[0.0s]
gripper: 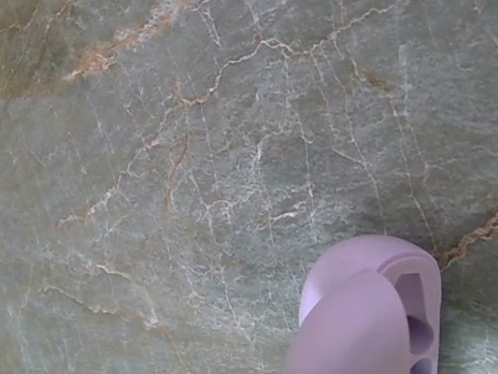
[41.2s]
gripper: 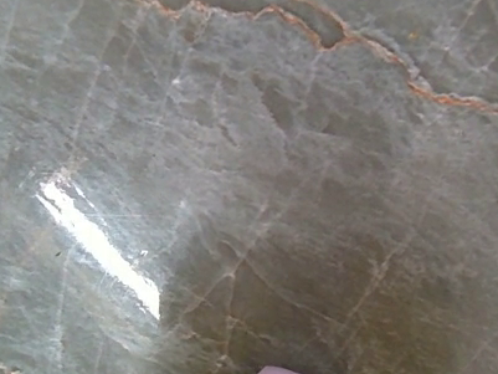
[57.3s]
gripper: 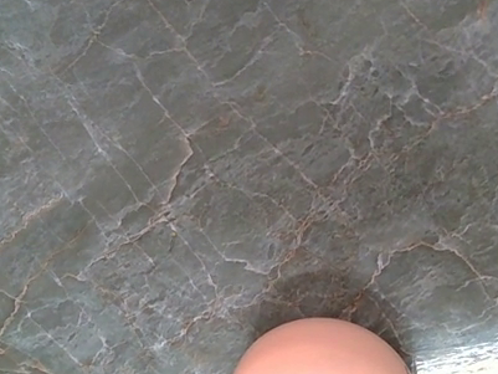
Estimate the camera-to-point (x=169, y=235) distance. approximately 136 mm
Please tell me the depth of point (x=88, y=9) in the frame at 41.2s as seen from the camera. approximately 83 mm
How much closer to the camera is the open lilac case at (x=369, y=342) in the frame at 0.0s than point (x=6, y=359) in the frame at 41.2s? 22 mm
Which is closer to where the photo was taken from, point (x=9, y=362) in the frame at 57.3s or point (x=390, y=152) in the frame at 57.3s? point (x=390, y=152) in the frame at 57.3s
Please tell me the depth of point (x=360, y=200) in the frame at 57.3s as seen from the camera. approximately 119 mm
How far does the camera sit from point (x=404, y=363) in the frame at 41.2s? approximately 85 mm
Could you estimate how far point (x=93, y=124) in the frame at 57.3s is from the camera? approximately 137 mm
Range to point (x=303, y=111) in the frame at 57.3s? approximately 120 mm
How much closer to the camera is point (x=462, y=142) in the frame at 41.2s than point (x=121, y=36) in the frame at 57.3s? 53 mm
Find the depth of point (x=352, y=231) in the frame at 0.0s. approximately 122 mm
